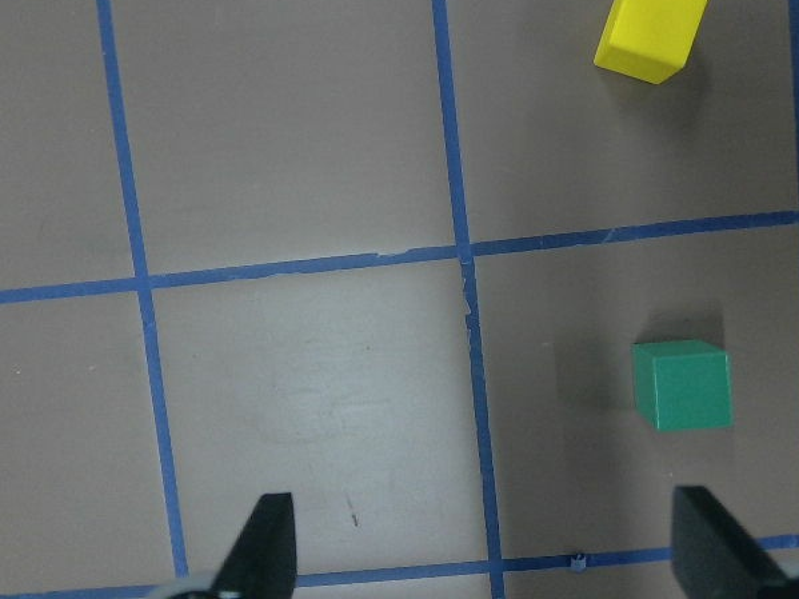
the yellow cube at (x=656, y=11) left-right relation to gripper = Right.
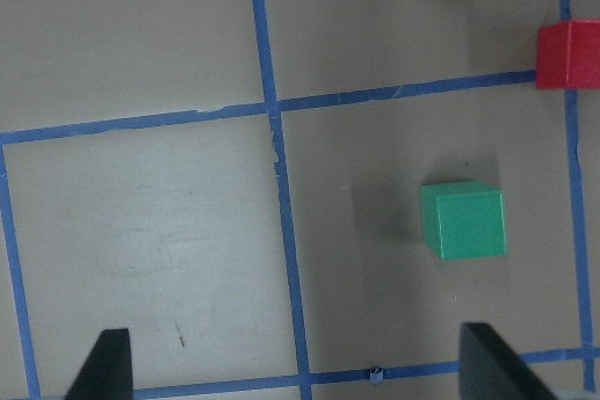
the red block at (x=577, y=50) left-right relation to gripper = Right.
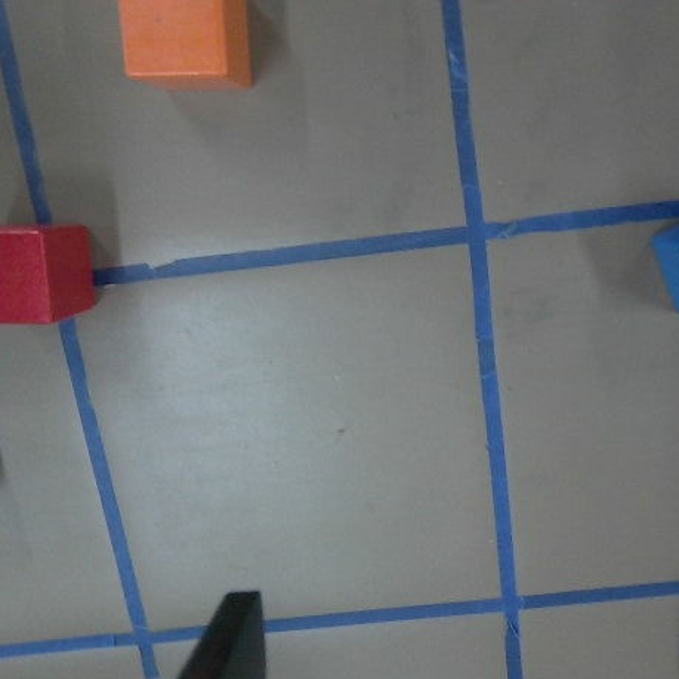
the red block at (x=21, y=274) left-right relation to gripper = Left.
